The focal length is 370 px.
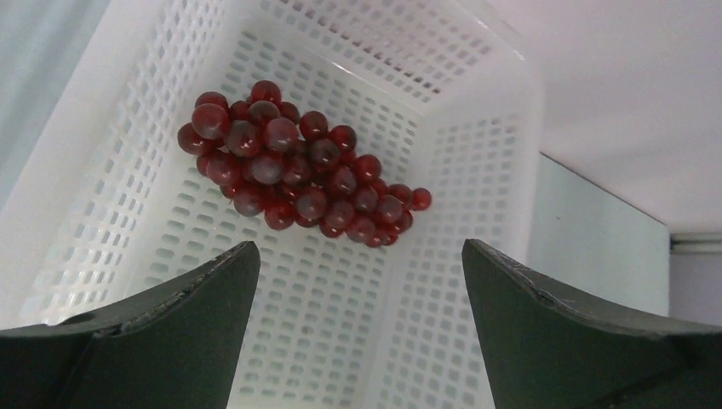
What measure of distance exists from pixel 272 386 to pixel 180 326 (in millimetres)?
202

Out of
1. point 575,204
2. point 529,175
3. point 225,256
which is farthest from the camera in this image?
point 575,204

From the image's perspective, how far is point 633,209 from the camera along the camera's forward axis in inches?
21.18

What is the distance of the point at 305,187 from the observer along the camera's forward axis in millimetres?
231

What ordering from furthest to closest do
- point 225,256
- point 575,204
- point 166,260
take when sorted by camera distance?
point 575,204, point 166,260, point 225,256

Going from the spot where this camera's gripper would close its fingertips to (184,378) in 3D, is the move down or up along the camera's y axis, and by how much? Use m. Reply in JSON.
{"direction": "down", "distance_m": 0.023}

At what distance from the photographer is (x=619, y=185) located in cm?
48.9

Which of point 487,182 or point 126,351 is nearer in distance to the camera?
point 126,351

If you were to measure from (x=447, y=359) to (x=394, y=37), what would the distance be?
0.241m

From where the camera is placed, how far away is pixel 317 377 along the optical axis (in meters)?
0.277

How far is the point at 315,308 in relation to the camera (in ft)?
0.923

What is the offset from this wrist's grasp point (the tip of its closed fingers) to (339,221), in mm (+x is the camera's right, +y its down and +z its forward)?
(-14, -8, 88)

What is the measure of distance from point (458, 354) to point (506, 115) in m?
0.184

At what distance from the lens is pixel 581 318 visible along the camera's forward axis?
2.84 inches

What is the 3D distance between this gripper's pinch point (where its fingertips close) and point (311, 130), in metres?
0.114

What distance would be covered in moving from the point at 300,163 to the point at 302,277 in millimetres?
96

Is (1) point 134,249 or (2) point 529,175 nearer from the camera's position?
(1) point 134,249

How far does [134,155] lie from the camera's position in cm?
18.7

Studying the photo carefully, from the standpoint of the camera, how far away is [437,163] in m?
0.326

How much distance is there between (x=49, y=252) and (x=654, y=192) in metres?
0.623

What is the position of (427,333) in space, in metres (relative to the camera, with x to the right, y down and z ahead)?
(0.048, 0.097, 0.275)

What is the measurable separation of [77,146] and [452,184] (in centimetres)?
24.9

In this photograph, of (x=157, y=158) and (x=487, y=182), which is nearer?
(x=157, y=158)

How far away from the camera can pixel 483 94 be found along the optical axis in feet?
1.007

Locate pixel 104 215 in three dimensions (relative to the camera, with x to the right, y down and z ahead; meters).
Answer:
(-0.125, 0.005, 0.175)

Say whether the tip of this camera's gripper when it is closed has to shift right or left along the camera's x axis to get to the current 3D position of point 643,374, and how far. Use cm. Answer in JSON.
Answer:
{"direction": "right", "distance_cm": 4.4}

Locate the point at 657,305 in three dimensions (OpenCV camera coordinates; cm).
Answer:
(44.0, 15.0, 54.2)
